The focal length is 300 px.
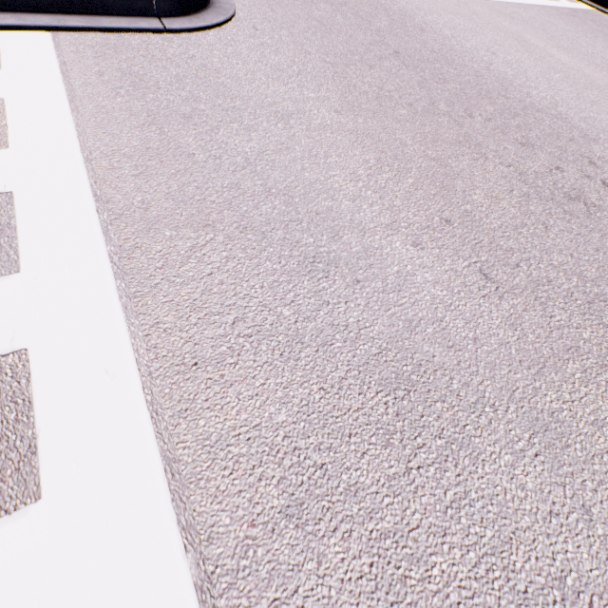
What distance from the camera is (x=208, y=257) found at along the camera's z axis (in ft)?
7.60

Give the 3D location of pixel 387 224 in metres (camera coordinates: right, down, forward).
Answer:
(0.78, -0.75, 2.87)

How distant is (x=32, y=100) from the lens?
2.97 meters

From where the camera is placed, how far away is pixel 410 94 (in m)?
4.52

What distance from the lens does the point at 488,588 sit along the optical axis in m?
1.52

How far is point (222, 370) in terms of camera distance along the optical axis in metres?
1.88

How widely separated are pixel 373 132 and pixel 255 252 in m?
2.49

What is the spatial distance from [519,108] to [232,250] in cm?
551

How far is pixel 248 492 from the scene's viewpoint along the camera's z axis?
1567 millimetres

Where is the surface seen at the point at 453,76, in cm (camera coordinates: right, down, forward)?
(256, -390, 521)

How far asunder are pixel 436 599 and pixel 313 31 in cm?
719

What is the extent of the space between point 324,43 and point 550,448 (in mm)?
6210

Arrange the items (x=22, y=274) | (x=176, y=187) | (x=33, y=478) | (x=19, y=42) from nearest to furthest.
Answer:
(x=33, y=478) < (x=22, y=274) < (x=176, y=187) < (x=19, y=42)

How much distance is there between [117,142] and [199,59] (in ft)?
6.82

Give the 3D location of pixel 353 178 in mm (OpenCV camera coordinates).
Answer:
(520, -1313, 3170)

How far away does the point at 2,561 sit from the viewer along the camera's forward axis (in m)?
1.29

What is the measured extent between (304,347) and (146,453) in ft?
3.50

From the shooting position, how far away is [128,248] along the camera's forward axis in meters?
2.24

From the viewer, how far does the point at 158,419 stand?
1677 mm

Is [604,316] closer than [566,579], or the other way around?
[566,579]

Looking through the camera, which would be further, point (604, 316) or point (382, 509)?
point (604, 316)

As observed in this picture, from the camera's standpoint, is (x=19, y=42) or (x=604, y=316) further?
(x=19, y=42)

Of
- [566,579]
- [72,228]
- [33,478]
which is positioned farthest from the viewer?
[72,228]
